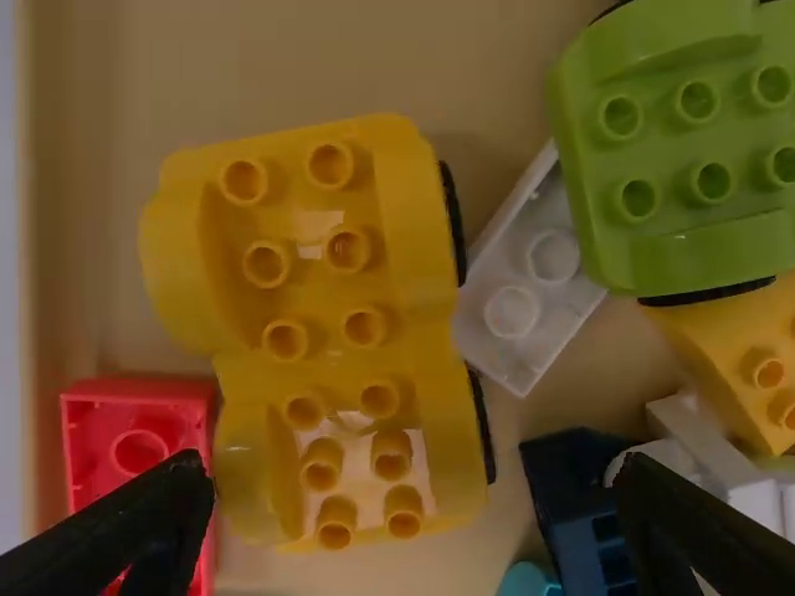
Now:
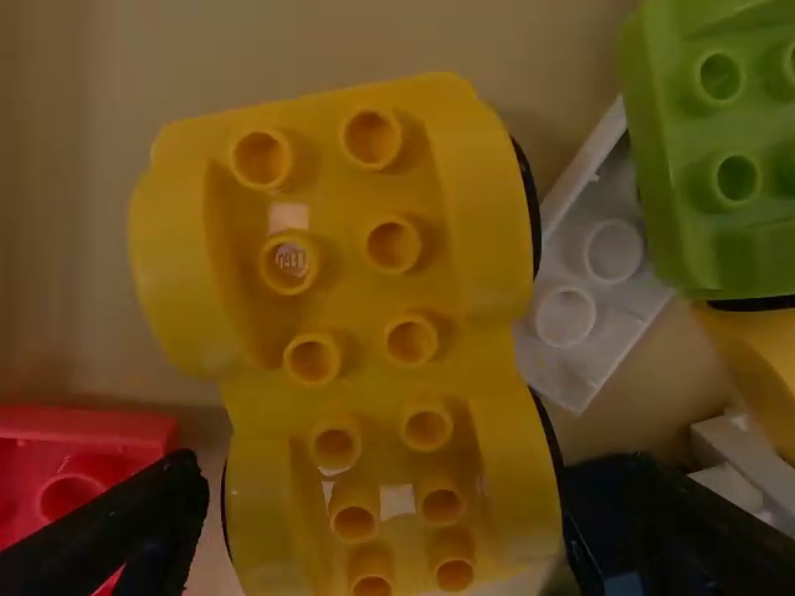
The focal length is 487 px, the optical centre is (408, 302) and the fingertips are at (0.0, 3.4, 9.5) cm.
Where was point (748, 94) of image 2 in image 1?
[645, 131]
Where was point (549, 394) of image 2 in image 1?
[497, 378]
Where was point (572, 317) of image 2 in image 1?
[518, 312]
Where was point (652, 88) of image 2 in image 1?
[569, 126]
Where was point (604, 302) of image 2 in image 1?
[546, 299]
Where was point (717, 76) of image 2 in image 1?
[623, 115]
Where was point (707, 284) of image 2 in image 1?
[622, 285]
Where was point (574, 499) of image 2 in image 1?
[532, 467]
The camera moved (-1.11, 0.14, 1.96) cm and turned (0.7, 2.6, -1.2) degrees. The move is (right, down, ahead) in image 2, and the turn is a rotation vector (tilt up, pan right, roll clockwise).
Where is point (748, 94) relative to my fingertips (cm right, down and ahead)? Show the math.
In image 1: (645, 131)
Lens distortion: small
Corrected for the turn = (645, 131) rotated by (-0.7, -2.6, 1.2) degrees = (621, 146)
Parallax in x = 621 − 748 = -127 px
Pixels from centre = 621 − 408 = 213 px
Depth = (focal length × move right − pixels from centre × move ahead) / parallax = (487 × (-1.11) − 213 × 1.96) / (-127) = (-540.57 − 417.48) / (-127) = -958.05 / (-127) = 7.5 cm
Right of the camera = (x − centre x) × depth / focal length = (748 − 408) × 7.5 / 487 = 5.2 cm
Down from the camera = (y − centre y) × depth / focal length = (94 − 302) × 7.5 / 487 = -3.2 cm
Offset = (right, down, depth) − fingertips = (5.2, -3.2, 7.5) − (0.0, 3.4, 9.5) = (5.2, -6.6, -2.0) cm
If I closed now, would that point be between the fingertips? no
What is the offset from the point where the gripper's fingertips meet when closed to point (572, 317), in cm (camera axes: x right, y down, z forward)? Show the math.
In image 1: (518, 312)
Lens distortion: small
Corrected for the turn = (518, 312) rotated by (-0.7, -2.6, 1.2) degrees = (495, 320)
Parallax in x = 495 − 572 = -77 px
Pixels from centre = 495 − 408 = 87 px
Depth = (focal length × move right − pixels from centre × move ahead) / parallax = (487 × (-1.11) − 87 × 1.96) / (-77) = (-540.57 − 170.52) / (-77) = -711.09 / (-77) = 9.2 cm
Right of the camera = (x − centre x) × depth / focal length = (572 − 408) × 9.2 / 487 = 3.1 cm
Down from the camera = (y − centre y) × depth / focal length = (317 − 302) × 9.2 / 487 = 0.3 cm
Offset = (right, down, depth) − fingertips = (3.1, 0.3, 9.2) − (0.0, 3.4, 9.5) = (3.1, -3.1, -0.3) cm
If I closed now, would that point be between the fingertips? no
